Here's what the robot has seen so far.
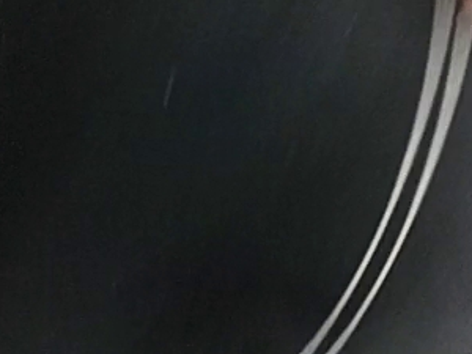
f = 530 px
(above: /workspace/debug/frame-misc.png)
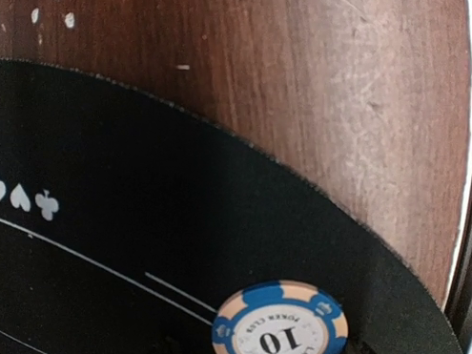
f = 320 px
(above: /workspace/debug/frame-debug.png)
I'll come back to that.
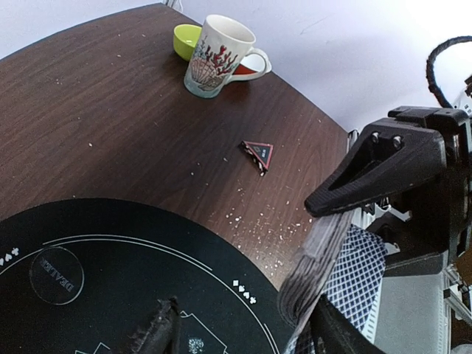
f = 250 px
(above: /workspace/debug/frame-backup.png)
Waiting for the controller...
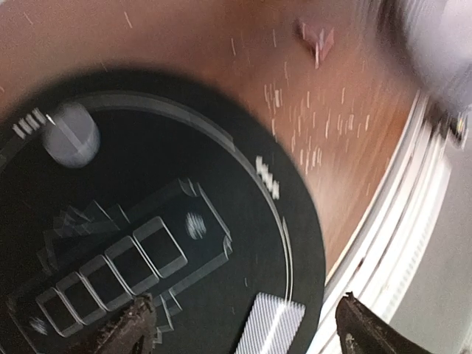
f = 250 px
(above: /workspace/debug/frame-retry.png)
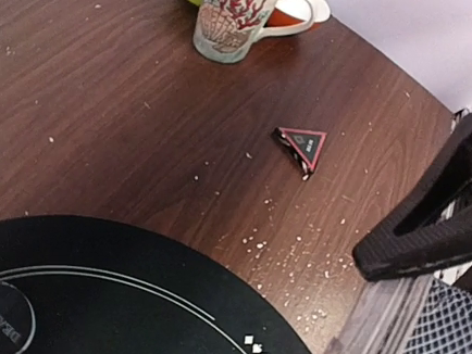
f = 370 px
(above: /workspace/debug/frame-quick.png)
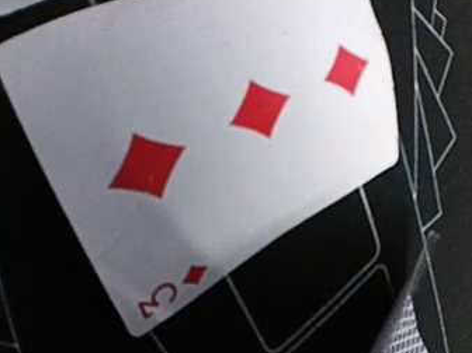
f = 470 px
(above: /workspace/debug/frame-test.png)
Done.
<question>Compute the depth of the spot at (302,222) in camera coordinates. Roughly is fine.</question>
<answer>111 mm</answer>
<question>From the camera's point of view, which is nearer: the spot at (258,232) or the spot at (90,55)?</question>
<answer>the spot at (90,55)</answer>
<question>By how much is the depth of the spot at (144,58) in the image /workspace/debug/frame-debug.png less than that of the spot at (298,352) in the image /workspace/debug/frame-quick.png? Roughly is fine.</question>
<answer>226 mm</answer>
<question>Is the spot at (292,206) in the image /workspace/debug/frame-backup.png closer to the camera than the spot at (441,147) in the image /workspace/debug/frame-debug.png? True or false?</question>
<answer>false</answer>
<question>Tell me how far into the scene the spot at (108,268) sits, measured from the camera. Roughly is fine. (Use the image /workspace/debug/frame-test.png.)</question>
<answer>82 mm</answer>
